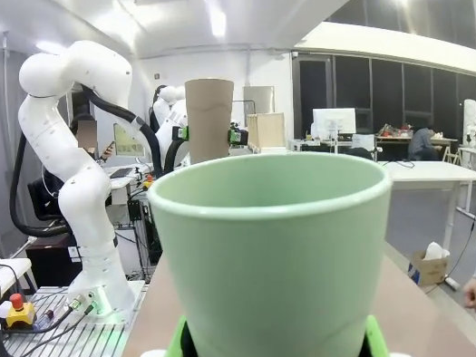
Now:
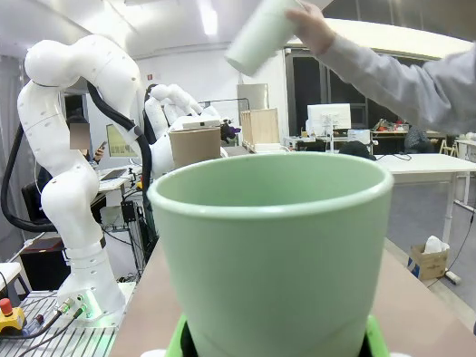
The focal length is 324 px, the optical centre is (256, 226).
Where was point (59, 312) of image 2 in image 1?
[70, 308]
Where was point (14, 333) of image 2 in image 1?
[24, 328]
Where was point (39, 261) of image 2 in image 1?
[45, 257]
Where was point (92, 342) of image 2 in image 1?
[102, 338]
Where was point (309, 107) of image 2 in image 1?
[315, 111]
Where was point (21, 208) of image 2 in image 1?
[26, 206]
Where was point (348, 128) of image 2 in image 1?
[353, 132]
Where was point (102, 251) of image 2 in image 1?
[114, 250]
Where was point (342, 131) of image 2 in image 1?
[346, 136]
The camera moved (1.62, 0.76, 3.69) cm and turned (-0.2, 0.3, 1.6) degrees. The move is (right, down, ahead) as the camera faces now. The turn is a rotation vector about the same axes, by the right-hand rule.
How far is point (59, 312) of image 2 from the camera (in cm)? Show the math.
In image 1: (70, 308)
Lens distortion: too large to triangulate
Depth ≈ 72.5 cm
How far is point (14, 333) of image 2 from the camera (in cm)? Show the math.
In image 1: (24, 328)
Lens distortion: too large to triangulate
Depth ≈ 69.2 cm
